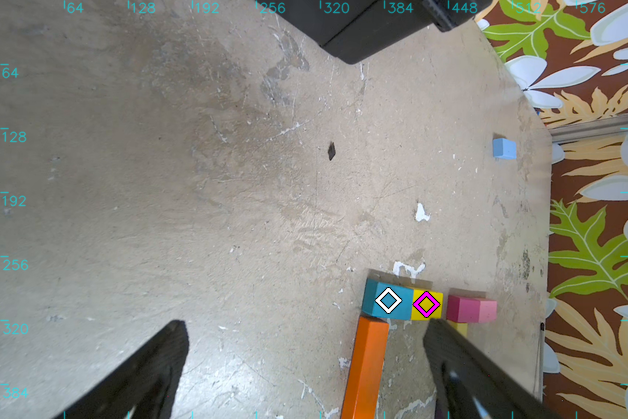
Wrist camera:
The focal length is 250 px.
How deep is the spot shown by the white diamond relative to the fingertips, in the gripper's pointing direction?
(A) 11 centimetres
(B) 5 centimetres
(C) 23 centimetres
A
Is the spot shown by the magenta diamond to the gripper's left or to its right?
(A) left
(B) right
B
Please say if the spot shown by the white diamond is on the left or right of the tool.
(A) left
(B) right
B
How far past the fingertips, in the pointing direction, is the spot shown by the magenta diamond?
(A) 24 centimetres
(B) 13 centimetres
B
